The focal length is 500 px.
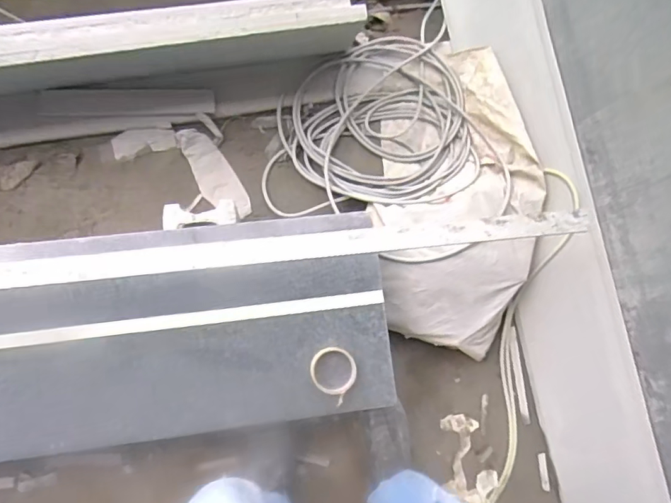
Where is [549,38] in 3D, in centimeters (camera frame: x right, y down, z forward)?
(46.4, -46.2, 107.3)

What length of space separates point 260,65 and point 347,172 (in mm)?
326

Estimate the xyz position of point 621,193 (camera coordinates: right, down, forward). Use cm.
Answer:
(56.9, -11.6, 98.6)

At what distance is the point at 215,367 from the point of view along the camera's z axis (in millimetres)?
953

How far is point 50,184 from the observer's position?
3.844 feet

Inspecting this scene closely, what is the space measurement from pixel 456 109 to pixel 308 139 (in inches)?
14.50

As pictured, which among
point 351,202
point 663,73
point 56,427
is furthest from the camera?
point 351,202

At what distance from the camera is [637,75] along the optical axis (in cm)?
87.4

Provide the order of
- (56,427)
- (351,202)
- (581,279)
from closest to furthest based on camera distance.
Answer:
(56,427), (581,279), (351,202)

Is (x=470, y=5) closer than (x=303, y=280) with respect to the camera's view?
No

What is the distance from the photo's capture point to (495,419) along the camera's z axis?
3.913 feet

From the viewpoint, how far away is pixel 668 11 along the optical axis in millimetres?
781

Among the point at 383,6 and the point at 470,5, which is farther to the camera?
the point at 383,6

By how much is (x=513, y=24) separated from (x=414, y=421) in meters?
0.930

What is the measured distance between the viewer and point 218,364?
37.45 inches

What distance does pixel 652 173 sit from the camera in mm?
896

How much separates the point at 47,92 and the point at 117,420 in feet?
2.591

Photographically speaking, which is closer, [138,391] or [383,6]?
[138,391]

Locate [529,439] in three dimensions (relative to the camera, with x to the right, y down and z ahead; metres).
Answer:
(0.463, 0.449, 1.183)

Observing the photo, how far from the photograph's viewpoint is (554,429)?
3.763ft

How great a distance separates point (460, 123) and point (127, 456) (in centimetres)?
107.5

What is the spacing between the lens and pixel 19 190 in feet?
3.832

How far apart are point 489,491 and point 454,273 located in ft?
1.726
